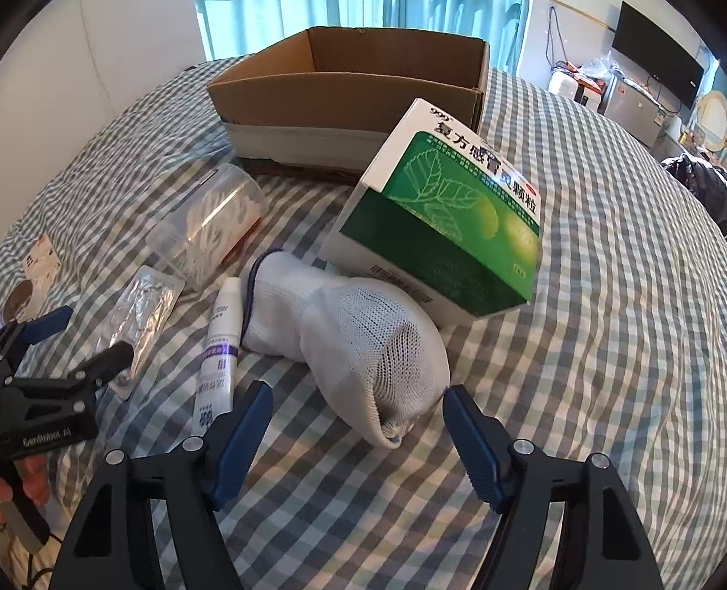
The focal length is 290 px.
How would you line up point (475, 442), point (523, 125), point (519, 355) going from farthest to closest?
1. point (523, 125)
2. point (519, 355)
3. point (475, 442)

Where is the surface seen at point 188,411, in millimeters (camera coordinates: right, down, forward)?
(-98, 64, 132)

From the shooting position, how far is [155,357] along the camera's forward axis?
0.15m

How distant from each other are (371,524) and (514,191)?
0.18 metres

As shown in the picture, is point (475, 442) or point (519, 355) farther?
point (519, 355)

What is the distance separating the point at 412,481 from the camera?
128 millimetres

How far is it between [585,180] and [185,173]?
0.43 m

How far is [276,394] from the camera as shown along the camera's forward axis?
0.475 feet

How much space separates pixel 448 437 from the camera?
139 mm

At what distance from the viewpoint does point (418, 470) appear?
13.1 cm

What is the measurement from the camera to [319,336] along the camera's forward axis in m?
0.10

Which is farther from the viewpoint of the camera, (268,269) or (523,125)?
(523,125)

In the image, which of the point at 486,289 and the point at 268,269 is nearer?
the point at 486,289

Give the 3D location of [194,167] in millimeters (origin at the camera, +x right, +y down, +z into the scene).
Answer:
(-169, -131, 240)

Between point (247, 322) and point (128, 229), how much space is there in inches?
6.87

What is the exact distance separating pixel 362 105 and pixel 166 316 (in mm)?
195

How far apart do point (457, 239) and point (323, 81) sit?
5.64 inches

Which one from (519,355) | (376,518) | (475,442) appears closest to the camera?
(475,442)

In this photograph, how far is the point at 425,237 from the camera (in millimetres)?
111

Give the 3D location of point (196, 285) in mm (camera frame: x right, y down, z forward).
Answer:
(-121, -8, 189)

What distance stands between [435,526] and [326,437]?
0.250ft

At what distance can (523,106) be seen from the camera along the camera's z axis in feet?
1.07

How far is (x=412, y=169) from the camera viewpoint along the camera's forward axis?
10.8 cm
